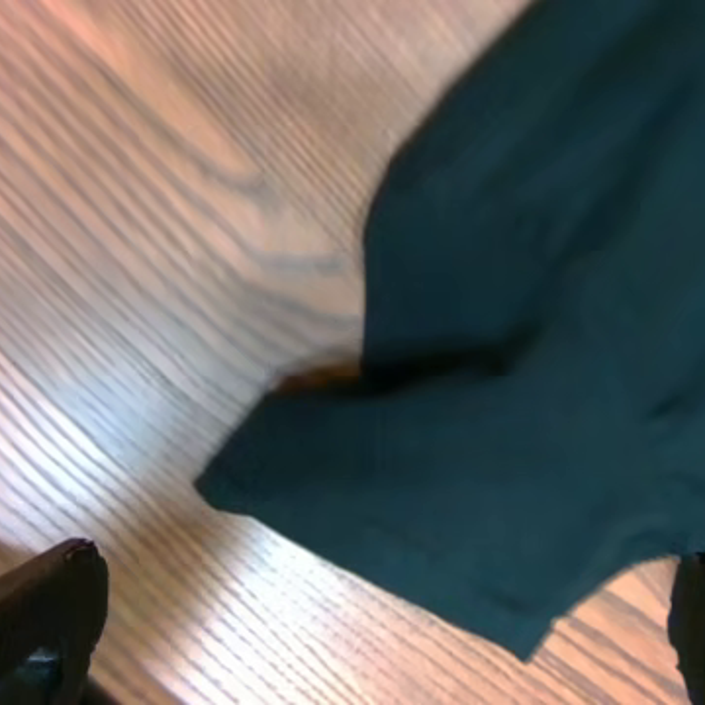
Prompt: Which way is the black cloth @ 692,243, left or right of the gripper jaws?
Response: To reach the black cloth @ 692,243, the hand has to go right.

